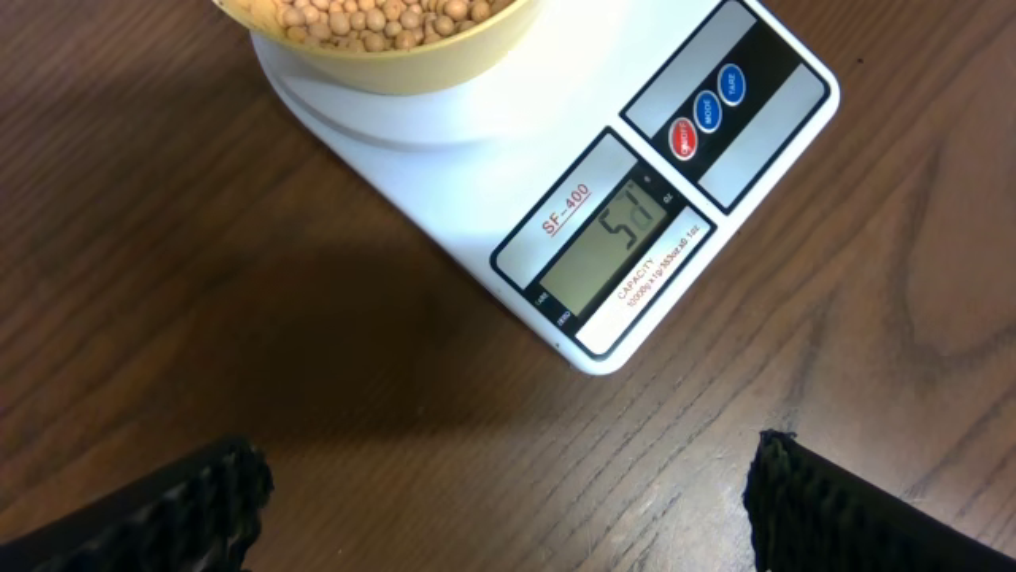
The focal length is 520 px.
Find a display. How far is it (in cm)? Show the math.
Position in the image: (623, 224)
Endpoints: (558, 298), (650, 196)
Size in the image = √((650 - 558)² + (298 - 196)²) = 137 px
Actual size ≈ 5.1 cm
Distance from the camera = focal length · actual size / size in the image = 520 · 5.1 / 137 = 19.4 cm
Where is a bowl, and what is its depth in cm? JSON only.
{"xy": [424, 69], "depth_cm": 14.9}
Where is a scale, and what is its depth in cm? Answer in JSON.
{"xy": [583, 167], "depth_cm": 18.7}
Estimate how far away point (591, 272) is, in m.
0.185
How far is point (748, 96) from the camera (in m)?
0.195
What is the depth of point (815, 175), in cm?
20.7
